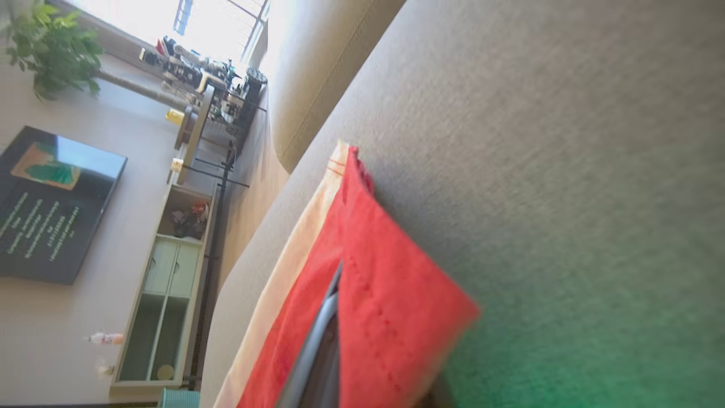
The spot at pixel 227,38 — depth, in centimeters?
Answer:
I'd estimate 296.5cm.
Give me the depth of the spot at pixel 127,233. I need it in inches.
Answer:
I'd estimate 86.7in.
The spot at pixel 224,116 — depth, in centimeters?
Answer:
That's 256.0cm.
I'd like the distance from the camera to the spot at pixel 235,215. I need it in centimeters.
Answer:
That's 221.9cm.
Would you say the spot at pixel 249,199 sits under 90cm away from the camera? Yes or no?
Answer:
no
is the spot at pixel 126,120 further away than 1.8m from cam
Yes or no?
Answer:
yes
